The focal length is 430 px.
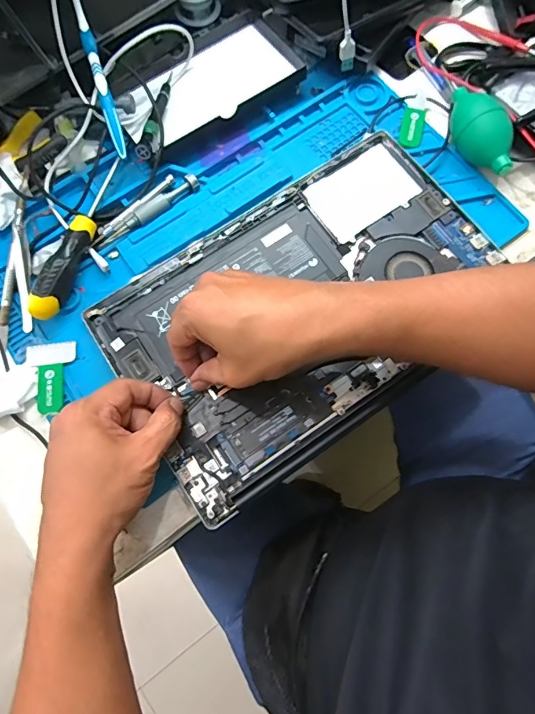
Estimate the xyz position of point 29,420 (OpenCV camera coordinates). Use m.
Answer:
(-0.214, 0.057, 0.388)

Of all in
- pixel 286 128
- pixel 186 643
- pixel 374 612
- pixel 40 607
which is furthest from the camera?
pixel 186 643

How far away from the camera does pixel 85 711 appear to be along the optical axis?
0.255 m

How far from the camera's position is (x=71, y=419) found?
0.994 ft

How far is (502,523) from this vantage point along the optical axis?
12.43 inches

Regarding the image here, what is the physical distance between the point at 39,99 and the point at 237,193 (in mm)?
254

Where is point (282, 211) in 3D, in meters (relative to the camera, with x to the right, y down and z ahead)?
(0.014, -0.142, 0.421)

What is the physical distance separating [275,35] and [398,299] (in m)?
0.382

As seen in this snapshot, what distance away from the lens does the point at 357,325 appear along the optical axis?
0.917ft

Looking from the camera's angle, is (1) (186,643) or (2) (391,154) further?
(1) (186,643)

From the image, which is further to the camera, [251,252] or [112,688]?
[251,252]

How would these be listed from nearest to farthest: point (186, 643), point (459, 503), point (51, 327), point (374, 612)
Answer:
point (374, 612) → point (459, 503) → point (51, 327) → point (186, 643)

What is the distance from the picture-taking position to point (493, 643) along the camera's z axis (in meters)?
0.233

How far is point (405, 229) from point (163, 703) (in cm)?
112.5

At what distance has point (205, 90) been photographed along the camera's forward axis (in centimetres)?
47.2

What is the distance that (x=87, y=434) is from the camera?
11.68 inches

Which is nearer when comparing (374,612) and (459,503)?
(374,612)

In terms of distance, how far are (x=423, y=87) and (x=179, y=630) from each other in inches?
46.45

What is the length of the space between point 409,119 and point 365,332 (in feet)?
1.008

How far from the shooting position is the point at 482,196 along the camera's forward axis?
0.435 metres

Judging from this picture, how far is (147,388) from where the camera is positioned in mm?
352

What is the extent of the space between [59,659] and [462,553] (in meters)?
0.272

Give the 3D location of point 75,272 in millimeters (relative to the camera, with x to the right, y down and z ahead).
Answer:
(-180, -80, 405)
